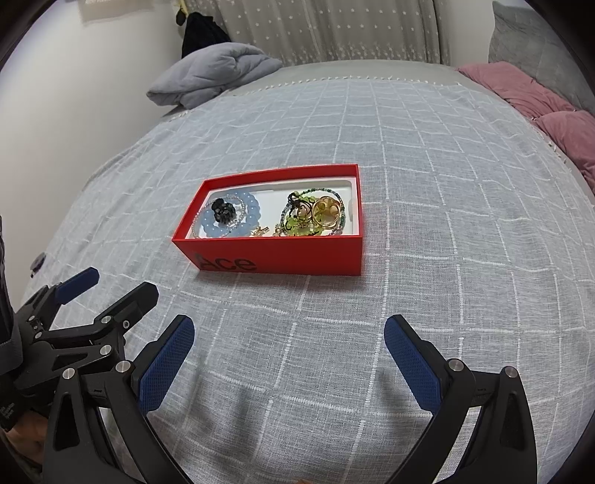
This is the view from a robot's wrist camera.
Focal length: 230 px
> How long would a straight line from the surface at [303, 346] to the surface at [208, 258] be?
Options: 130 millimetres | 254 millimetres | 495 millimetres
130 millimetres
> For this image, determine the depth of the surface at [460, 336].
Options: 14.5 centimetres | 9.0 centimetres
14.5 centimetres
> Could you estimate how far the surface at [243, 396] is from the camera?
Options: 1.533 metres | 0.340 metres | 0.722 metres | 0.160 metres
0.160 metres
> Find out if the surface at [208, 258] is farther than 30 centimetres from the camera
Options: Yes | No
No
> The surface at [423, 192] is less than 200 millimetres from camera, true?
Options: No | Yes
No
